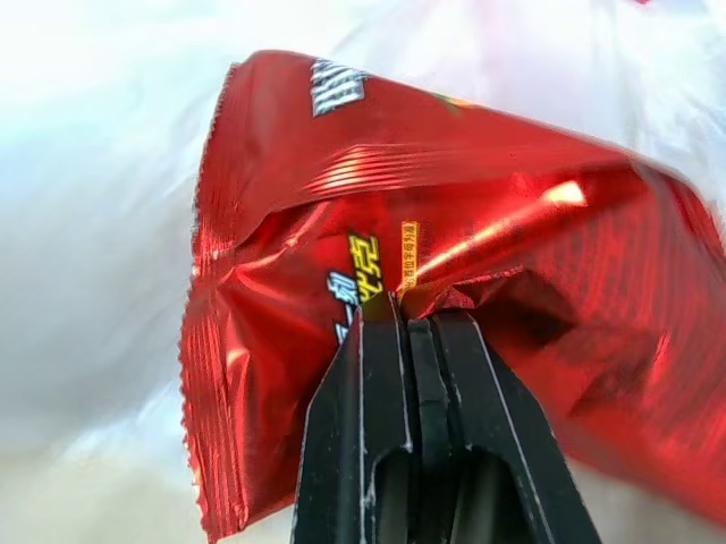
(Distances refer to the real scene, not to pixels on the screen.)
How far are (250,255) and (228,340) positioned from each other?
0.02 m

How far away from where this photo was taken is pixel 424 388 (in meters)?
0.07

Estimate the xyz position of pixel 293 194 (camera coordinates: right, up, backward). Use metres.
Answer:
(-0.015, 0.019, -0.108)

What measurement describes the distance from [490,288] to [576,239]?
22mm

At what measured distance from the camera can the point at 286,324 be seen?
0.315ft

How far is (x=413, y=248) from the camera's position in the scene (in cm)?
10.1

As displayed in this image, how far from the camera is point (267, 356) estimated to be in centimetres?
9.1

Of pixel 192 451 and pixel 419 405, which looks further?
pixel 192 451

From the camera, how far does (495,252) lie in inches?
3.78

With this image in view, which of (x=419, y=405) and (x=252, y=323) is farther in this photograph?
(x=252, y=323)

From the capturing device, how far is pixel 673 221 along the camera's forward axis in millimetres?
97

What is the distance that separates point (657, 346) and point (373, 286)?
61 millimetres

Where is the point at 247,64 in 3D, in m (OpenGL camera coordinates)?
(-0.034, 0.065, -0.140)

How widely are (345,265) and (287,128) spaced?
0.04 metres

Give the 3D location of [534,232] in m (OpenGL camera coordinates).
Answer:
(0.038, 0.008, -0.096)

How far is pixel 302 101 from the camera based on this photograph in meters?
0.12

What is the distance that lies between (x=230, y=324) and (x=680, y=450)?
0.333ft

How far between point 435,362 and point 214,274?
2.33 inches

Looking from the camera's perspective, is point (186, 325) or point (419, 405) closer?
point (419, 405)

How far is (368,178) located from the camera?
0.10 metres

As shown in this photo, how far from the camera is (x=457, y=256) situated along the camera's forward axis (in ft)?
0.32
